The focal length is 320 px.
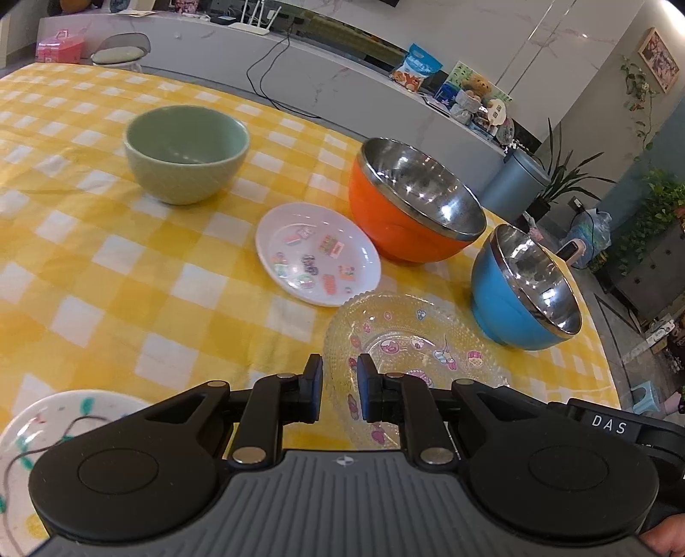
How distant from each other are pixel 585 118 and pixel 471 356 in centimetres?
212.6

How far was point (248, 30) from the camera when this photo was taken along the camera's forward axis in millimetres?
1086

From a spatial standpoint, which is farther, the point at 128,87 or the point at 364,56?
the point at 364,56

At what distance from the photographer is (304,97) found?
4.322 feet

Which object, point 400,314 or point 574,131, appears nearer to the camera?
point 400,314

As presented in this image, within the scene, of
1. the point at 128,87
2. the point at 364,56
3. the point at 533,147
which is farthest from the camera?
the point at 533,147

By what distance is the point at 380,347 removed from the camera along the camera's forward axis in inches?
7.22

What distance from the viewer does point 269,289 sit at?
204 millimetres

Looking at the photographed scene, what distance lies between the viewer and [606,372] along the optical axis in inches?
14.29

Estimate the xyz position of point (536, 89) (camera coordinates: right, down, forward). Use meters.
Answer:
(1.099, -1.114, 1.306)

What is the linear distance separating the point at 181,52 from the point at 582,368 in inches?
72.99

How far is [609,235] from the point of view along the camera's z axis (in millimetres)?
1652

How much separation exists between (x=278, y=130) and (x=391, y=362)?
29.8 cm

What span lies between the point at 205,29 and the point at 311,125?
4.356ft

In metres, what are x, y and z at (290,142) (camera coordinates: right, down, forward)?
(-0.059, -0.162, 0.333)

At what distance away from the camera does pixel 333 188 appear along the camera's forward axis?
0.309m

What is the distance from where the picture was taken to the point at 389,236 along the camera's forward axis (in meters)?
0.238

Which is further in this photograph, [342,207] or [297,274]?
[342,207]

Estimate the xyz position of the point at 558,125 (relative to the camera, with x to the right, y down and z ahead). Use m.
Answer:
(1.310, -0.974, 1.435)

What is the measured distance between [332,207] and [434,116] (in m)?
1.362

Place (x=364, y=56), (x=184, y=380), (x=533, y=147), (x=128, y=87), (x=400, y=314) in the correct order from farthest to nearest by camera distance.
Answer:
(x=533, y=147) > (x=364, y=56) > (x=128, y=87) > (x=400, y=314) > (x=184, y=380)

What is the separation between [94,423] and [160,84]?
42.3 cm

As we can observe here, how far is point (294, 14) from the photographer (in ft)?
3.850
